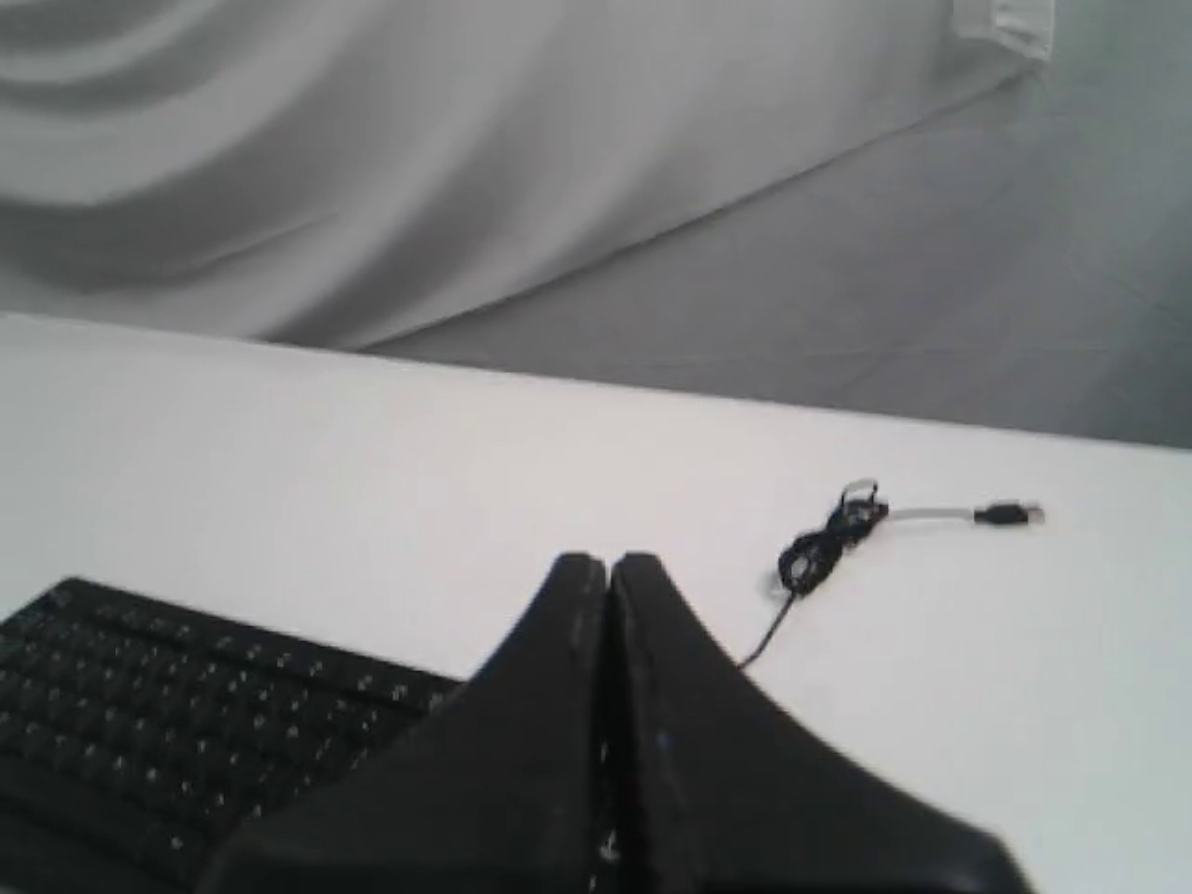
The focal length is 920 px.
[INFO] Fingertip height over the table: 22.3 centimeters.
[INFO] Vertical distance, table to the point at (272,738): 2.2 centimeters.
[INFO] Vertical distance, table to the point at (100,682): 2.2 centimeters.
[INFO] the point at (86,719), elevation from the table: 2.1 centimeters.
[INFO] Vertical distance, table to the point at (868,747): 0.0 centimeters.
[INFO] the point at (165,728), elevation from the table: 2.1 centimeters.
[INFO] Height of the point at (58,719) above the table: 2.0 centimeters.
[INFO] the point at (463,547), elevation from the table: 0.0 centimeters.
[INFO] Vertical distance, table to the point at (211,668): 2.3 centimeters.
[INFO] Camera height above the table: 30.3 centimeters.
